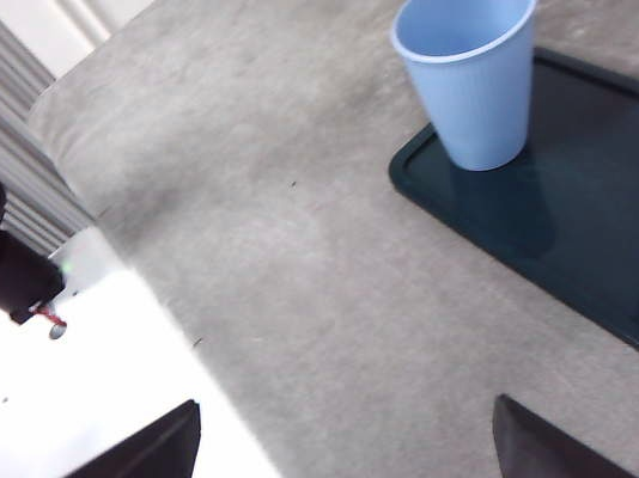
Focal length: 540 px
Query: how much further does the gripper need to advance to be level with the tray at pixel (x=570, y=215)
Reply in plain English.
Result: The axial distance from the jaws to the tray at pixel (x=570, y=215) is 23.0 cm.
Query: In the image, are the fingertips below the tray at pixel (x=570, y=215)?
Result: Yes.
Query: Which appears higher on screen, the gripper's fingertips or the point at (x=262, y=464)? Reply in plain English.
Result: In the 2D image, the gripper's fingertips appear higher than the point at (x=262, y=464).
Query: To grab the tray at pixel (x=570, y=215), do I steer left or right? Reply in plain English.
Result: The tray at pixel (x=570, y=215) lies to the gripper's right.
